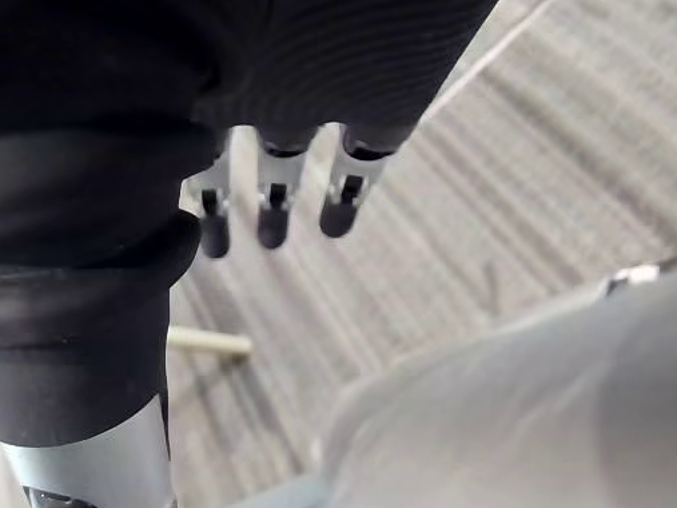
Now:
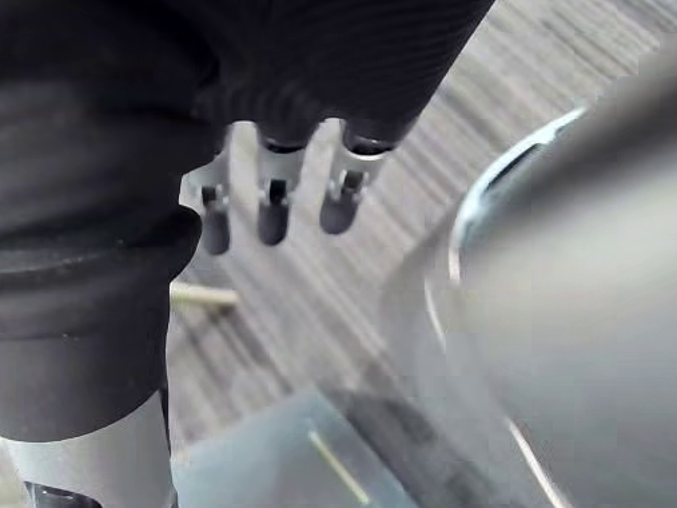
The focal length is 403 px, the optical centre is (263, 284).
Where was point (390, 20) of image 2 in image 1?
on the gripper
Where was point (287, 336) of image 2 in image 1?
[301, 399]
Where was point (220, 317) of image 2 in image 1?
[232, 367]
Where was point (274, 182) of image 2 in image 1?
on the gripper
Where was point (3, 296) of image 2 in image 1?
on the gripper
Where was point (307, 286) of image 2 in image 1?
[327, 340]
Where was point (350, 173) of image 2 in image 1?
on the gripper
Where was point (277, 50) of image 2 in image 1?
on the gripper
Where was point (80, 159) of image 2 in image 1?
on the gripper
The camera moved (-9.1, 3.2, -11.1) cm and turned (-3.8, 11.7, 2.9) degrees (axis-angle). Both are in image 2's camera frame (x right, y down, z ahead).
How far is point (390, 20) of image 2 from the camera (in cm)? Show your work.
In image 1: it moves with the camera, so can't triangulate
Estimated depth ≈ 6.4 cm
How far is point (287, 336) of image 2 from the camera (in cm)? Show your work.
In image 1: (301, 399)
Lens distortion: small
With the camera's turn undone = (301, 399) rotated by (3.8, -11.7, -2.9) degrees = (223, 371)
Disparity in x = 223 - 287 = -64 px
Pixels from centre = 223 - 263 = -40 px
Depth = (focal length · move right - pixels from centre · move ahead) / disparity = (403 · (-9.1) - (-40) · (-11.1)) / (-64) = (-3667.3 - 444) / (-64) = -4111.3 / (-64) = 64.2 cm
